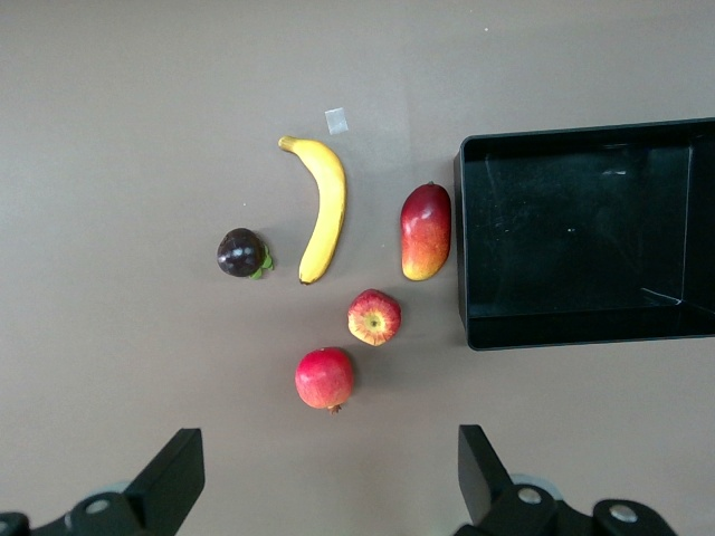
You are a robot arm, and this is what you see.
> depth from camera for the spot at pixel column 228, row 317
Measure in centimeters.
61.0 cm
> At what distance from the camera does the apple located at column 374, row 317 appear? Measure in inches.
21.3 in
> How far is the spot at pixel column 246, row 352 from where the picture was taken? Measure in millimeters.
618 mm
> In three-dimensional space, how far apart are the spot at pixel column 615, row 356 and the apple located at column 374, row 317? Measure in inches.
13.7 in
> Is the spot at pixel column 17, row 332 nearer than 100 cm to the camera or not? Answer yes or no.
yes
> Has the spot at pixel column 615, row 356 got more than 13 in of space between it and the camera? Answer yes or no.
yes
